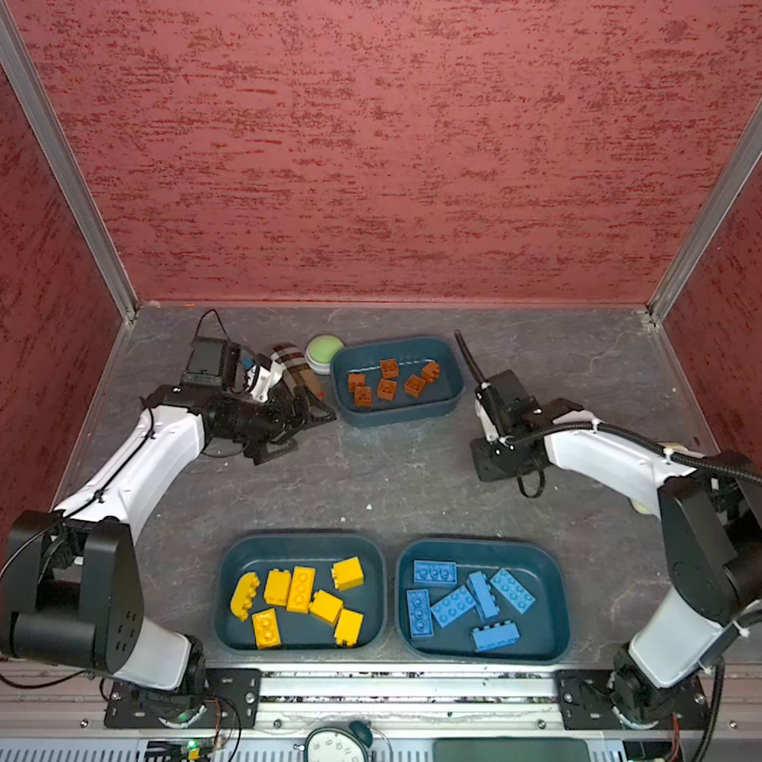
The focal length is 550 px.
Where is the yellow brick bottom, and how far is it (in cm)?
(348, 629), 78.5 cm
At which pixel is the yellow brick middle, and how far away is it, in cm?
(325, 607), 80.9 cm
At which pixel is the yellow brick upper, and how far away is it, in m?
(265, 623), 0.805 m
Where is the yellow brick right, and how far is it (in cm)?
(348, 573), 84.1 cm
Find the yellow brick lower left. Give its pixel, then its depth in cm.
(278, 586), 82.5 cm
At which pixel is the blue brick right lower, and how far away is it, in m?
(505, 580), 0.852 m
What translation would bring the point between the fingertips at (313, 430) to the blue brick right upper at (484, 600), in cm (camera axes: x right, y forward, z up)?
25.6, -4.2, -24.5
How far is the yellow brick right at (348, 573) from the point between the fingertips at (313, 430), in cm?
22.3
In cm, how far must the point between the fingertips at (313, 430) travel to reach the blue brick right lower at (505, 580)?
37.5
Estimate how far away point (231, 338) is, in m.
1.187
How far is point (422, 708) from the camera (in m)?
0.748
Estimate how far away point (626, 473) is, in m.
0.567
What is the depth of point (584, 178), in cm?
103.8
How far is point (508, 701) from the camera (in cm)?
76.4
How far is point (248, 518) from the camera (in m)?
0.927
